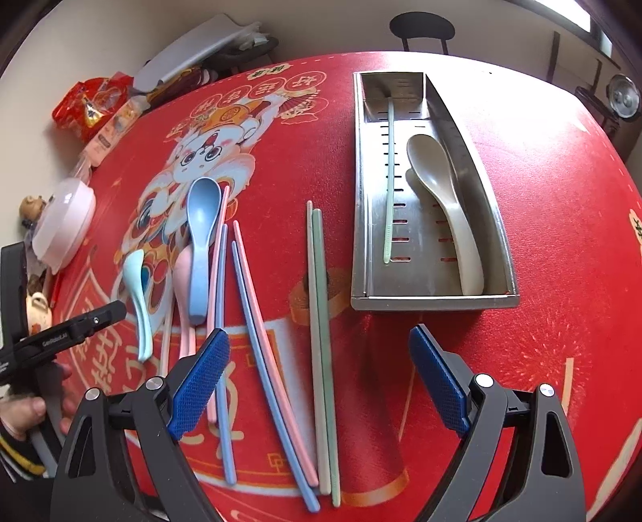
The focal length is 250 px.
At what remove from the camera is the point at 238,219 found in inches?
8.81

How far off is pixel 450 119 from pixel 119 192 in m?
0.53

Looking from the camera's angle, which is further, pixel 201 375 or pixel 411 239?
pixel 411 239

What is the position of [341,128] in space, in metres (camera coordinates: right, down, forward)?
(0.028, -0.155, 0.246)

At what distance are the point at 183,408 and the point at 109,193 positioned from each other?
53.6 cm

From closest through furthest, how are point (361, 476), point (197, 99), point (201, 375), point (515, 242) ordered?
point (201, 375) < point (361, 476) < point (515, 242) < point (197, 99)

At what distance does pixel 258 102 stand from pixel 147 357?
0.38 meters

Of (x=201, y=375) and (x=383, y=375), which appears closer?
(x=201, y=375)

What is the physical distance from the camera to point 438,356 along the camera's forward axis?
84 millimetres

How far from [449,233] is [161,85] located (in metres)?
0.93

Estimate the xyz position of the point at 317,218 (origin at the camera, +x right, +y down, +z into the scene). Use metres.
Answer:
(0.001, -0.038, 0.193)

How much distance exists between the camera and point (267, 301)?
182 millimetres

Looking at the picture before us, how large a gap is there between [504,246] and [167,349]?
0.877 feet

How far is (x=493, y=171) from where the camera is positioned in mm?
179

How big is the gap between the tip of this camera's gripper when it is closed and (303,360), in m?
0.04

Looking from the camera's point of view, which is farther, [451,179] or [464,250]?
[451,179]

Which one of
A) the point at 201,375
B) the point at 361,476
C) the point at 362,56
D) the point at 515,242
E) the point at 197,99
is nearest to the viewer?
the point at 201,375

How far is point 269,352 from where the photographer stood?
0.531 feet

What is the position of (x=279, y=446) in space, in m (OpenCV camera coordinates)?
(-0.025, 0.122, 0.136)

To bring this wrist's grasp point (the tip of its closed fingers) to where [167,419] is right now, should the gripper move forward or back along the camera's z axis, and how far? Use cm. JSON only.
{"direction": "back", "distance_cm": 7.3}

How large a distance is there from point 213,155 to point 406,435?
1.186ft

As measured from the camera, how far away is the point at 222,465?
13.4 cm

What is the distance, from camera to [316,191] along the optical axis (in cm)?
21.5

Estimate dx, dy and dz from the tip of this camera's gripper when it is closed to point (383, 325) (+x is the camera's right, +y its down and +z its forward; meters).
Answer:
(0.043, 0.001, 0.026)

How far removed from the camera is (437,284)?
15.5cm

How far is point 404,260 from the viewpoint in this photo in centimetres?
16.7

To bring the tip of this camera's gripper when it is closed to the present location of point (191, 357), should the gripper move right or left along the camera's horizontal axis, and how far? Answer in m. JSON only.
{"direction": "left", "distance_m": 0.050}
